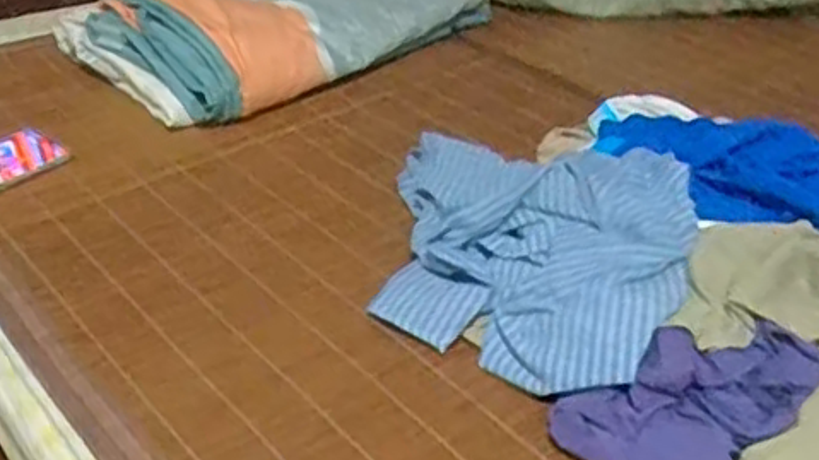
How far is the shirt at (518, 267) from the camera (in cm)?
81.3
